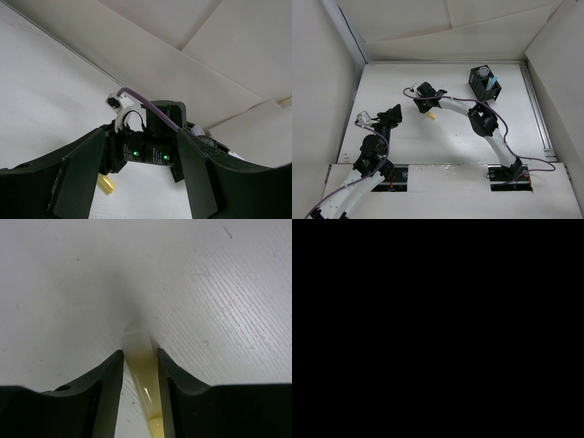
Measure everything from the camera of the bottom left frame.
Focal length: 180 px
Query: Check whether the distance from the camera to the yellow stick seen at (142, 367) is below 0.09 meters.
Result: No.
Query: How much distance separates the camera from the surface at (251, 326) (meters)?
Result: 0.136
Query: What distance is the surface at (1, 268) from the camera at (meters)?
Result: 0.147
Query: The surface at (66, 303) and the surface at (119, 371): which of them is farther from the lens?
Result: surface at (66, 303)
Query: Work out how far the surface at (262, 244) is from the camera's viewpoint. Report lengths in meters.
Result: 0.122
